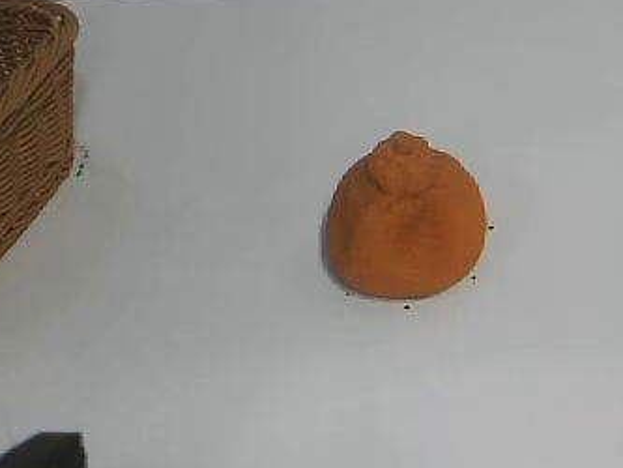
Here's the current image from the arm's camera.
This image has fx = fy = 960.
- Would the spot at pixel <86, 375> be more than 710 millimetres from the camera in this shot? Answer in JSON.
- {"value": false}
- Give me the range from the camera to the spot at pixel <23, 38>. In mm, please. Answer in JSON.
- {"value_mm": 586}
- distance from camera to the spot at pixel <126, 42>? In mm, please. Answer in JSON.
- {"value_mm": 696}
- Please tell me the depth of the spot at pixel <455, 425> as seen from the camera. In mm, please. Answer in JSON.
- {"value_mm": 415}
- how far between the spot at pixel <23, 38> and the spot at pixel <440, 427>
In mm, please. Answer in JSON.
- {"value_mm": 342}
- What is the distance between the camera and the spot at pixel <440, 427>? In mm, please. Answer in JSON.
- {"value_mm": 416}
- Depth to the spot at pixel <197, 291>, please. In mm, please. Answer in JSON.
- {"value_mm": 506}
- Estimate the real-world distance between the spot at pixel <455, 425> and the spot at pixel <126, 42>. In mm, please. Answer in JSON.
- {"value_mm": 403}
